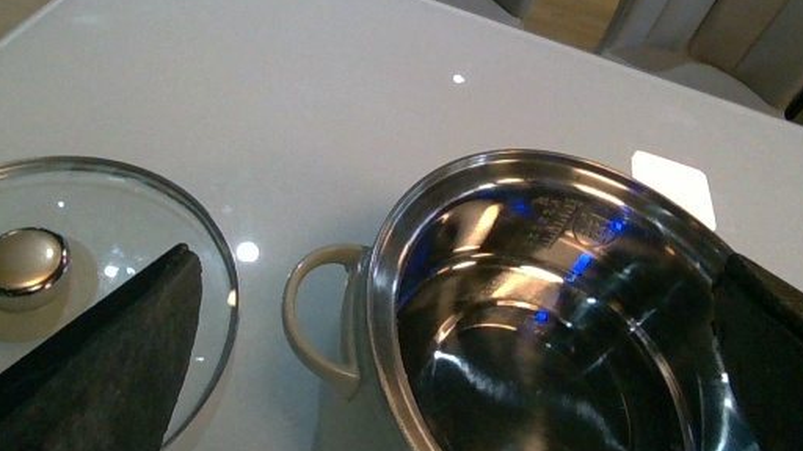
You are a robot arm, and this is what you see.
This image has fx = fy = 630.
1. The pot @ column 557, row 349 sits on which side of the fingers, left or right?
right
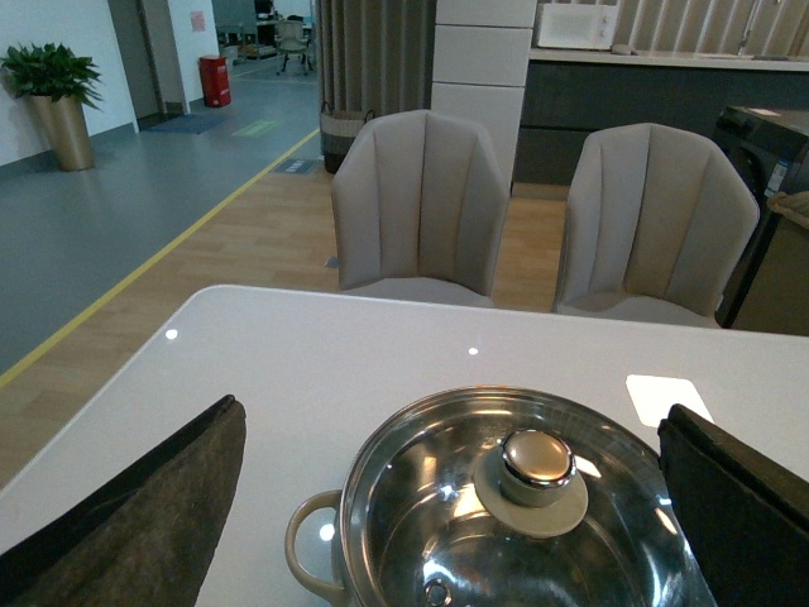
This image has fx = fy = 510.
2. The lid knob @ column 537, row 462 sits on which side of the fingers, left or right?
right
